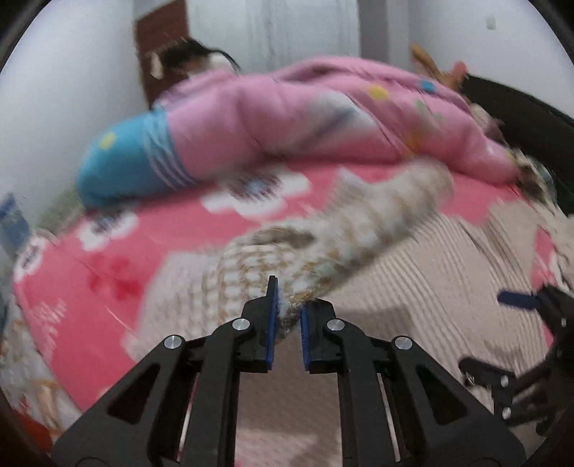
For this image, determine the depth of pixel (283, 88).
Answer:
Around 50.2cm.
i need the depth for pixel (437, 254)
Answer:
Close to 29.4cm.
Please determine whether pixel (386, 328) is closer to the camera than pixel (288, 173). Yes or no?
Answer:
Yes
